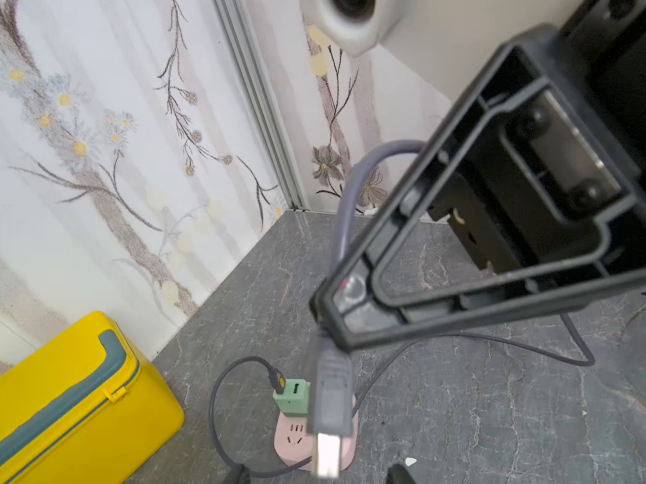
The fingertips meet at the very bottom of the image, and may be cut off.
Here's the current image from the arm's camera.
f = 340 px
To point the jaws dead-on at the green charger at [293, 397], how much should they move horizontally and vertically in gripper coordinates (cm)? 2.1 centimetres to the left, then 19.5 centimetres down
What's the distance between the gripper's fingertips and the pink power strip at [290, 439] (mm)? ~332 millimetres
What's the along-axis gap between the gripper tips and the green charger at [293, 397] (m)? ~0.238 metres
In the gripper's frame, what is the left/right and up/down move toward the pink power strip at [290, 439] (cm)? 2.5 centimetres to the left, then 24.4 centimetres down
